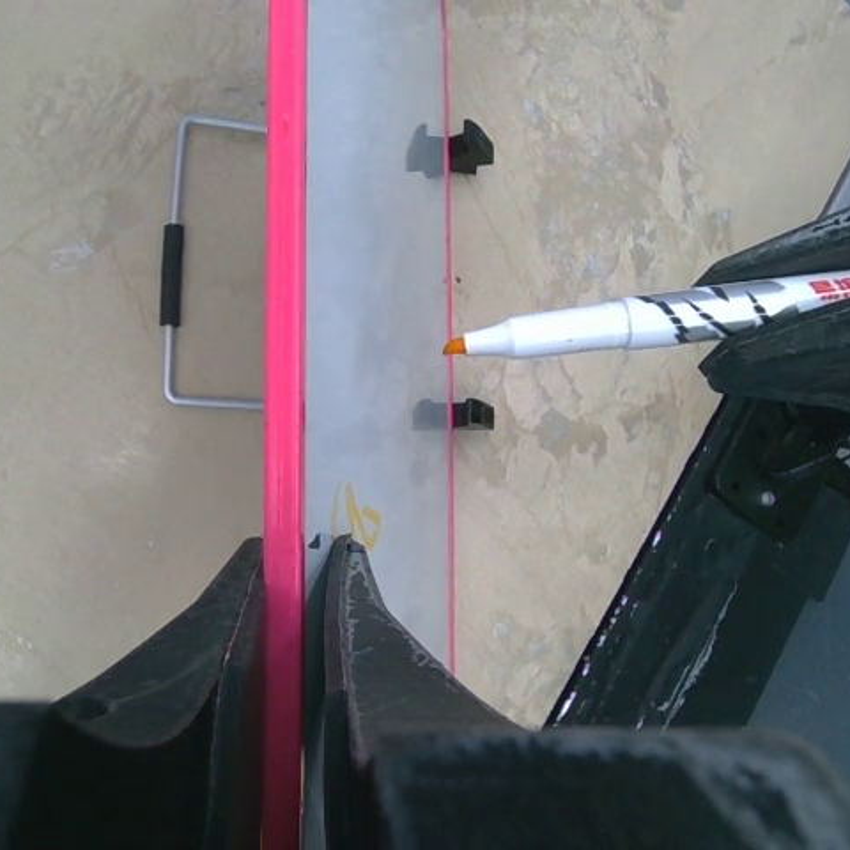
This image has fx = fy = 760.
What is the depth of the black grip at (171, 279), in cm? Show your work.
Actual size ≈ 5.2 cm
Endpoints: (170, 325), (174, 224)
Size in pixels = √((174 - 170)² + (325 - 224)²) = 101 px
Distance = focal length · actual size / size in pixels = 760 · 5.2 / 101 = 39.1 cm
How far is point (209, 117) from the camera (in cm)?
40.2
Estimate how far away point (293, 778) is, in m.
0.104
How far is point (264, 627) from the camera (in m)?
0.110
